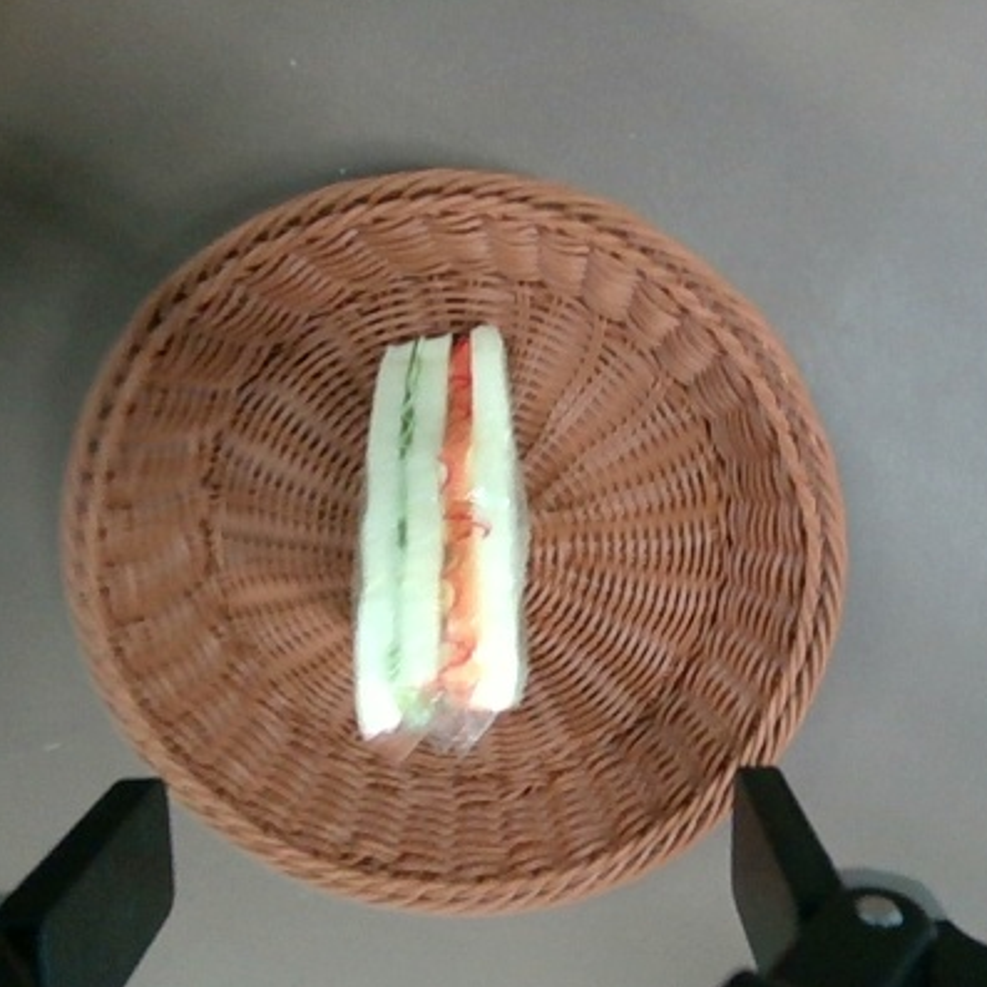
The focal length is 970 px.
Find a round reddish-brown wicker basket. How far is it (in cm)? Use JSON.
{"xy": [684, 592], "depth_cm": 40.9}
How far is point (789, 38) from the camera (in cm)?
37.6
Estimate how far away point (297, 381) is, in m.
0.39
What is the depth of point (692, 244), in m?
0.39
